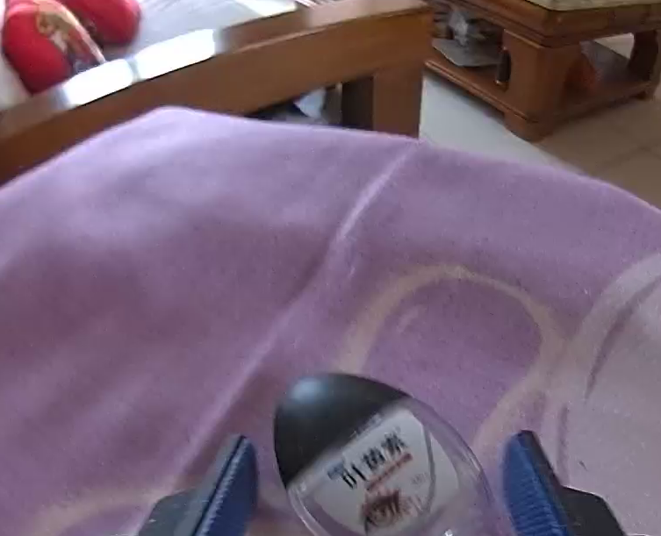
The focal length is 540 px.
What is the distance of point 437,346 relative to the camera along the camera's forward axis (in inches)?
5.64

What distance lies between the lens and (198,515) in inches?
3.53

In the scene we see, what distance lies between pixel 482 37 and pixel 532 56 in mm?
358

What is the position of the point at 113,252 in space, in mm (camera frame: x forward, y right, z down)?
(173, -73, -6)

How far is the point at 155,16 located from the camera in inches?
57.01

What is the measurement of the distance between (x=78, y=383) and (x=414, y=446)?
9.5cm

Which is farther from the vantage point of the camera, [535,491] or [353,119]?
[353,119]

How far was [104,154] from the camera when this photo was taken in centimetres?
21.6

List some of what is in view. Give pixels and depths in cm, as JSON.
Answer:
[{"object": "labelled bottle", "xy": [380, 490], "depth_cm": 10.7}]

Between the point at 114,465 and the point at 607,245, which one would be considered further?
the point at 607,245

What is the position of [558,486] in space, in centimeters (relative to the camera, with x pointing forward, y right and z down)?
(8.9, 4.2, 4.0)

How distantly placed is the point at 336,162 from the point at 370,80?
685 millimetres

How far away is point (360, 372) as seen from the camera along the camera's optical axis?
14.0cm

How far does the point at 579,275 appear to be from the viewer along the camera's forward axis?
153 mm

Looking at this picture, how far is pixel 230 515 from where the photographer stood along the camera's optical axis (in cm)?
9.8

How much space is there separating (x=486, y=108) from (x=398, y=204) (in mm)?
1614

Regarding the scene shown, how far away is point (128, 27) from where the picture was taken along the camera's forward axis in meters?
1.333

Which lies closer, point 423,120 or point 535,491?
point 535,491
